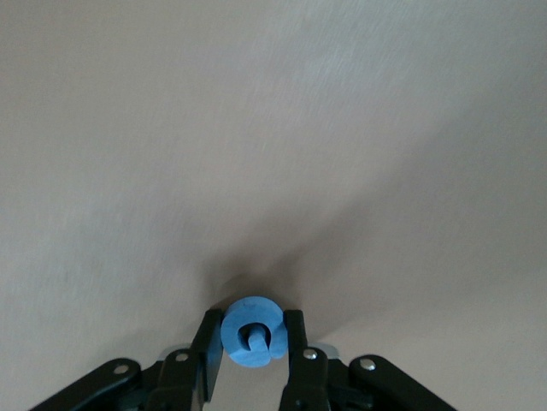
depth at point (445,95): 14.4 centimeters
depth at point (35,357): 16.5 centimeters
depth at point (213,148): 14.8 centimeters
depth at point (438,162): 14.8 centimeters
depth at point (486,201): 15.1 centimeters
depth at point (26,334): 16.3 centimeters
